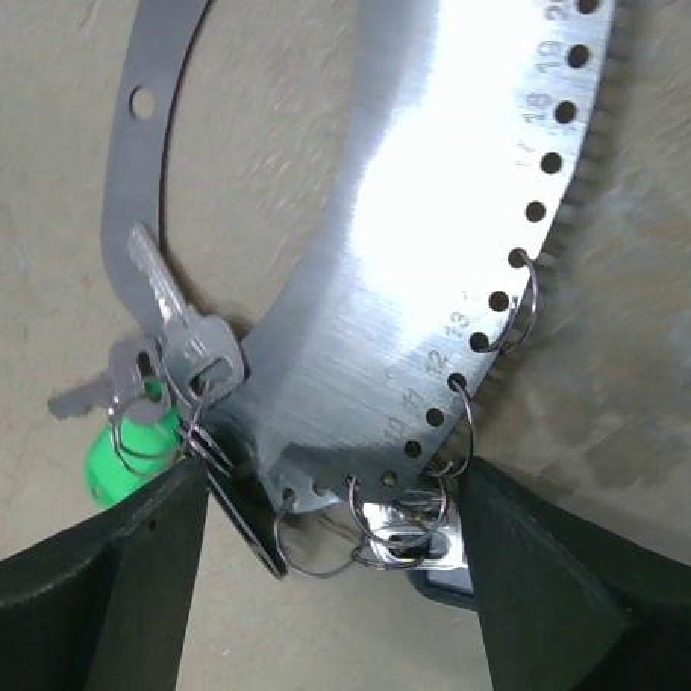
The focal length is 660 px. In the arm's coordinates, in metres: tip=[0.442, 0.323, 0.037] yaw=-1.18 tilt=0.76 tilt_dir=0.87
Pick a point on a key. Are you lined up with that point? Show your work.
Key: pixel (202, 346)
Going straight down, the gripper lands at: (352, 438)
Error right in the picture ~ -0.042 m
Error up in the picture ~ 0.019 m
Picture right, in the arm's axes = (cos(yaw), sin(yaw)) = (cos(-1.18), sin(-1.18)) = (0.381, -0.925)
Picture up, in the arm's axes = (-sin(yaw), cos(yaw)) = (0.925, 0.381)
Move = error right * picture right + error up * picture up = -0.042 * (0.381, -0.925) + 0.019 * (0.925, 0.381) = (0.002, 0.046) m
New position = tip + move = (0.442, 0.323) + (0.002, 0.046) = (0.444, 0.369) m
Length of the move = sqrt(0.002**2 + 0.046**2) = 0.046 m
Lined up (within 0.02 m)? 0.046 >= 0.02, so no
